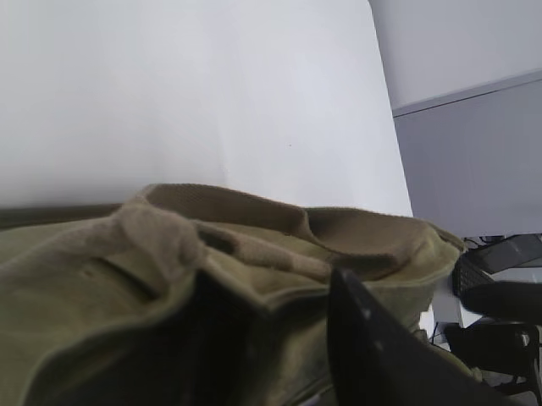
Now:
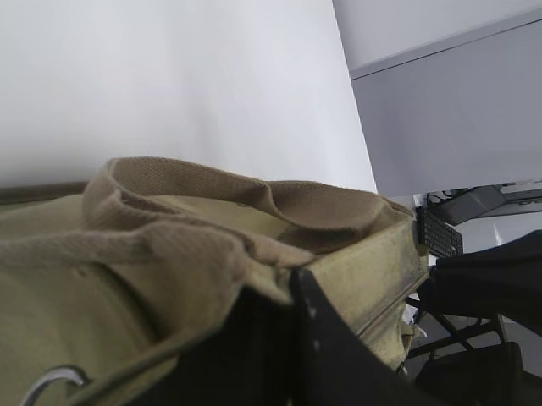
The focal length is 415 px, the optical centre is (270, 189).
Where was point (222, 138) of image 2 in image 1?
[267, 165]
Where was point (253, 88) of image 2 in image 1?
[300, 119]
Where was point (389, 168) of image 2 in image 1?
[425, 209]
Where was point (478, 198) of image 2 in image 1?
[516, 247]
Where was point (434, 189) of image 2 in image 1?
[472, 235]
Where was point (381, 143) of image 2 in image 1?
[418, 182]
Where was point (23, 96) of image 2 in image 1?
[92, 114]
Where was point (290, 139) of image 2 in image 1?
[332, 171]
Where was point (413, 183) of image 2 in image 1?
[450, 226]
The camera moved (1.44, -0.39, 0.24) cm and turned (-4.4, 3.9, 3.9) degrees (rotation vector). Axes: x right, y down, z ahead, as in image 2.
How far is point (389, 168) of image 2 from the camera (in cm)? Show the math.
Match in image 1: (425, 209)
Lens distortion: small
Without the rotation = (425, 209) rotated by (4.4, -3.9, -3.9) degrees = (393, 168)
Disparity in x = 393 − 389 = 4 px, too small to triangulate
Depth by eye ≈ 140.7 cm
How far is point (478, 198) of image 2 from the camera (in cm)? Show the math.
Match in image 1: (516, 247)
Lens distortion: small
Without the rotation = (516, 247) rotated by (4.4, -3.9, -3.9) degrees = (480, 198)
Disparity in x = 480 − 478 = 2 px, too small to triangulate
Depth by eye ≈ 187.9 cm
